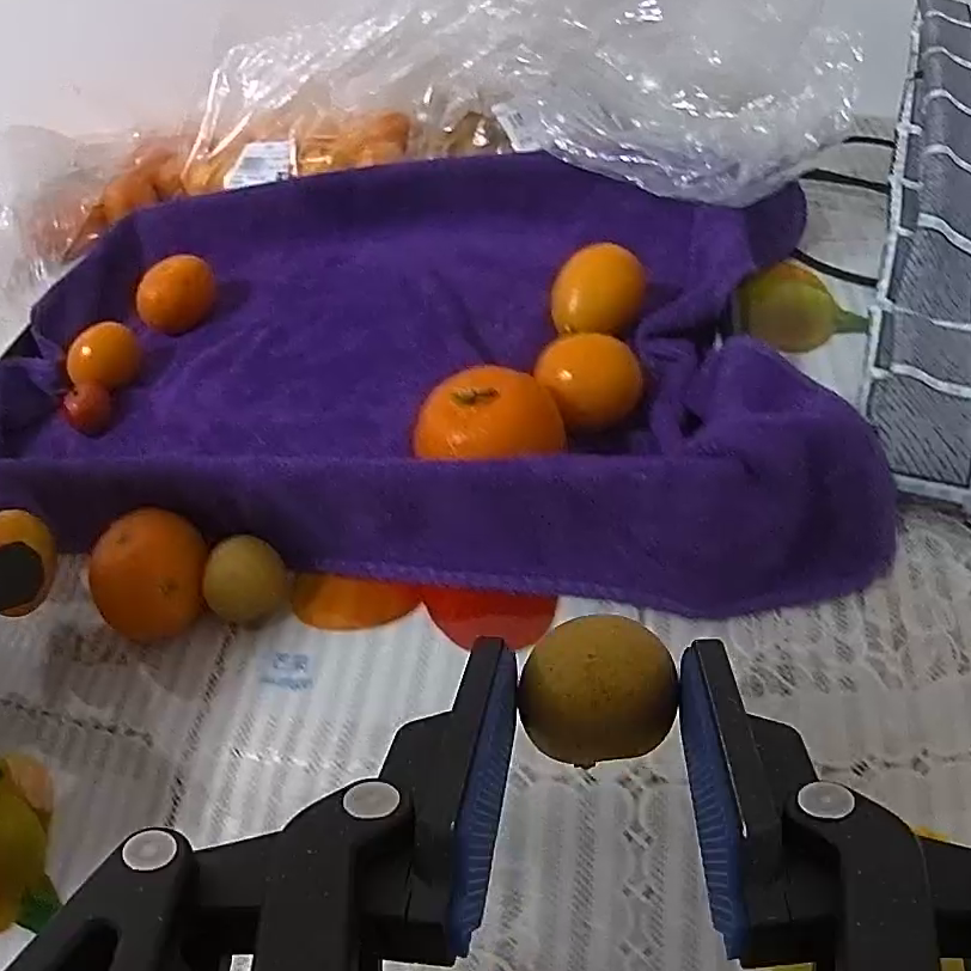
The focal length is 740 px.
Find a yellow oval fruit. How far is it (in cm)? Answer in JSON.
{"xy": [599, 676], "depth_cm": 11.3}
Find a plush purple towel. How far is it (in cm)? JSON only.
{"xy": [739, 493], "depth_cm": 17.5}
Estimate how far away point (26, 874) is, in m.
0.137
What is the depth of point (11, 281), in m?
0.342
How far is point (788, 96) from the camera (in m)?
0.291
